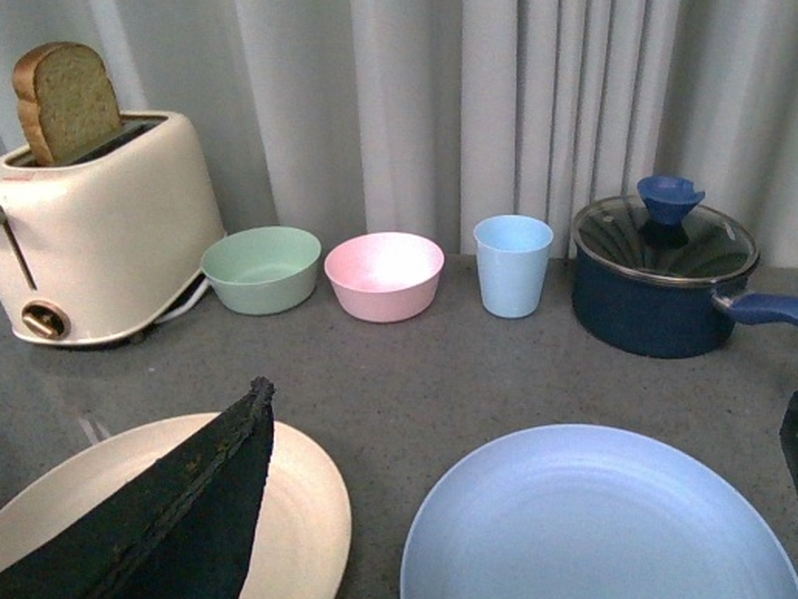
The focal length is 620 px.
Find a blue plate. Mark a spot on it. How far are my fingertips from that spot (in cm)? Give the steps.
Where the fingertips would meet: pixel (520, 409), depth ≈ 10.0 cm
Blue plate: pixel (603, 544), depth ≈ 39.1 cm
Forward = object depth − fingertip depth = 39.1 − 10.0 = 29.1 cm
Right of the fingertips ≈ 7.6 cm
Down from the fingertips ≈ 15.2 cm
Distance = √(forward² + right² + down²) = √(29.1² + 7.6² + 15.2²) = 33.7 cm
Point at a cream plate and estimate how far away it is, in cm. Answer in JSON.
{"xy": [310, 519], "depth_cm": 39.0}
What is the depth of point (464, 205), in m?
0.704
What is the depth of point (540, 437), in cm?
43.8
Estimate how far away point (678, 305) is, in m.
0.531
